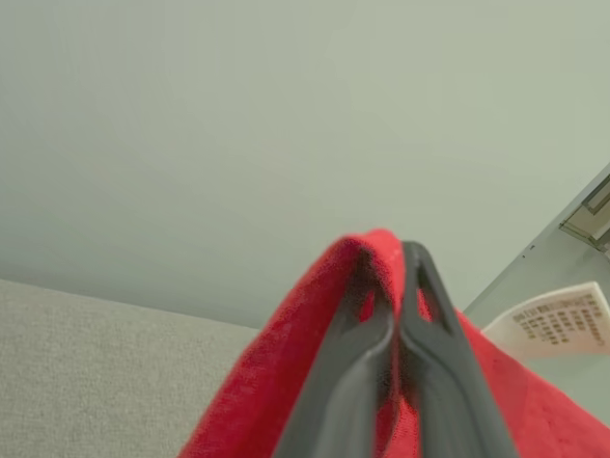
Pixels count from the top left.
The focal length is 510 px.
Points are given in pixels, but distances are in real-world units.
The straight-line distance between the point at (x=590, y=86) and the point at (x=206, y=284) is 656 millimeters.
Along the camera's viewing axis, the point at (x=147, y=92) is 594 millimeters out.
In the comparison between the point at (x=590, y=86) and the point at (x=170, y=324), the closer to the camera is the point at (x=170, y=324).
